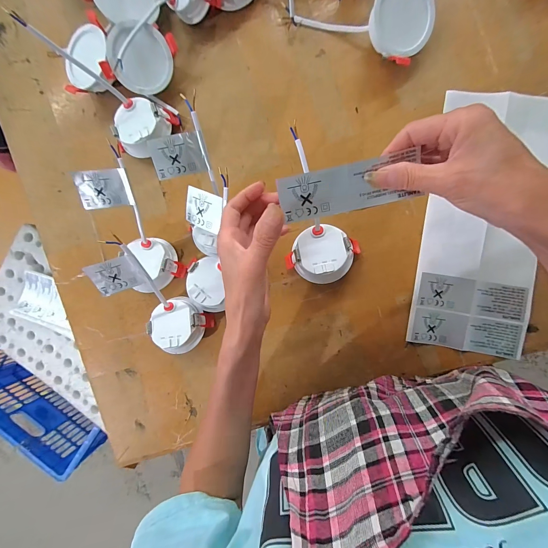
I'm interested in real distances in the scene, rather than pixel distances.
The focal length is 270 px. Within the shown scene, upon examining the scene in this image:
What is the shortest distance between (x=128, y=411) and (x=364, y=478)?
343 mm

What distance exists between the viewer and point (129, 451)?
0.386 m

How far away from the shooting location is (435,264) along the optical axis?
1.053 ft

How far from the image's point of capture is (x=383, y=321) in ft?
1.097

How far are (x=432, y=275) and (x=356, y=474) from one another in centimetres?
23.5

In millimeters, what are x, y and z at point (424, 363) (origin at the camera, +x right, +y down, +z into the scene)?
(182, 108, 330)

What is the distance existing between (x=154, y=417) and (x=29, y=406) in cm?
103.6

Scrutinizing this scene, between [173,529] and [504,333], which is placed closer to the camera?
[173,529]

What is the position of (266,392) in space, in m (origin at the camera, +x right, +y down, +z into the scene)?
(-0.010, 0.154, 0.357)

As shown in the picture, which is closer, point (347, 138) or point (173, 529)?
point (173, 529)

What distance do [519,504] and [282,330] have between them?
24.4cm

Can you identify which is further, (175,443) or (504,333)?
(175,443)

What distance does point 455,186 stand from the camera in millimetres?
191

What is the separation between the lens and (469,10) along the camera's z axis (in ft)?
1.035

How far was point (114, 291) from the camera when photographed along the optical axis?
312 millimetres

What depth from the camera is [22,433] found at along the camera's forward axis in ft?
2.985

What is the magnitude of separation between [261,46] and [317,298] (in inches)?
12.75

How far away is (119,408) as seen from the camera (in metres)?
0.387

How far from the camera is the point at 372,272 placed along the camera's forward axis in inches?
13.33

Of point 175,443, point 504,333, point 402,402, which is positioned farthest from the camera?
point 175,443

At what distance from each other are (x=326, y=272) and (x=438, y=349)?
166mm

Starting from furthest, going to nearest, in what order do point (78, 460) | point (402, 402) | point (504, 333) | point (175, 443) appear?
point (78, 460) → point (175, 443) → point (504, 333) → point (402, 402)

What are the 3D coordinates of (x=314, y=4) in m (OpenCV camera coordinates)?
(0.049, -0.330, 0.335)
